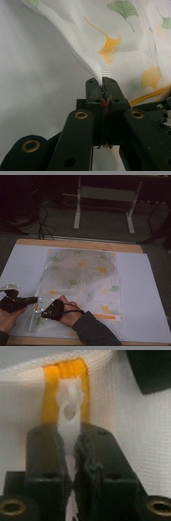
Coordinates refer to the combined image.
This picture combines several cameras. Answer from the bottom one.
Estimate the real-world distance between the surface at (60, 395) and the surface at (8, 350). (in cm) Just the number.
7.7
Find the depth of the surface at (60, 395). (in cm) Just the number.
10.7
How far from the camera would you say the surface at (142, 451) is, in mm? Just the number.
139
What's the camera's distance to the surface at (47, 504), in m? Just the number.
0.076
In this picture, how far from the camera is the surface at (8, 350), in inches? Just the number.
6.7
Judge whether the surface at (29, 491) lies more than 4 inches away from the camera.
no
